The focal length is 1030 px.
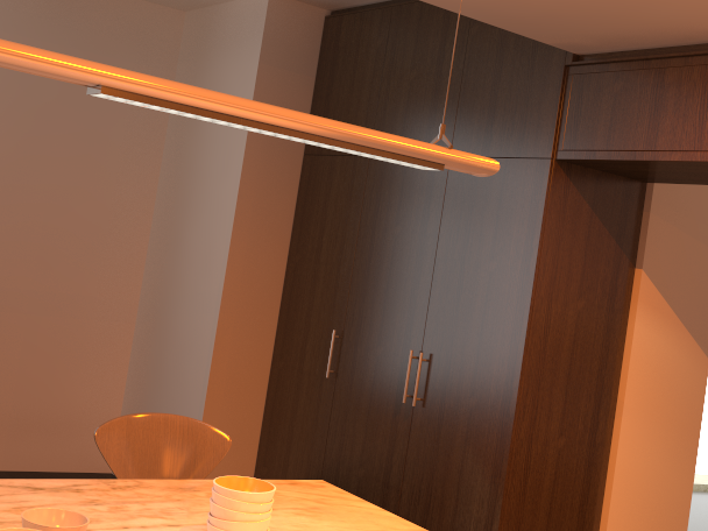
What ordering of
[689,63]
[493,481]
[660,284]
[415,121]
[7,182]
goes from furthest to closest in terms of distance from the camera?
[7,182] → [415,121] → [660,284] → [493,481] → [689,63]

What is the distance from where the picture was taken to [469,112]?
4873 millimetres

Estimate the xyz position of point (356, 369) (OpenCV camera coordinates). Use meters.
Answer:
(0.01, 0.53, 5.34)

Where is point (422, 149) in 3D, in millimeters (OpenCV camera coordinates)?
(158, -270, 2400)

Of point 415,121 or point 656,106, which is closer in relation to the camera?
point 656,106

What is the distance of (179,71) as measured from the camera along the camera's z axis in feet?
21.5

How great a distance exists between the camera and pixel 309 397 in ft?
18.5

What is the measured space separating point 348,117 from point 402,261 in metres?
0.98

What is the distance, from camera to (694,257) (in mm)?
5009

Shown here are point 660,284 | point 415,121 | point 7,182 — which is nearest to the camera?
point 660,284

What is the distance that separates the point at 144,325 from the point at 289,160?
4.83ft

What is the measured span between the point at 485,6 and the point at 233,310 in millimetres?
2600

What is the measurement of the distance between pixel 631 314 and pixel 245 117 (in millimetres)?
3113

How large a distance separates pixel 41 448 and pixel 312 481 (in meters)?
3.73

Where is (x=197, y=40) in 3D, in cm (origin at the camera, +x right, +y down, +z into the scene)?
(-99, -142, 640)

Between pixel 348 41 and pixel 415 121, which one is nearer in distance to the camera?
pixel 415 121

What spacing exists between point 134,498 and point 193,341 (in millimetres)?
3390

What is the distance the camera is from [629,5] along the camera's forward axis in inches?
140

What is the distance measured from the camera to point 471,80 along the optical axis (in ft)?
16.1

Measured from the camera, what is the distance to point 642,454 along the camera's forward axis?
4901 mm

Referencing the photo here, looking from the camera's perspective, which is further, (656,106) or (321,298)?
(321,298)

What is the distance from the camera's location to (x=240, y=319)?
5.84 metres

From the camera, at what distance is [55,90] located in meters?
6.17
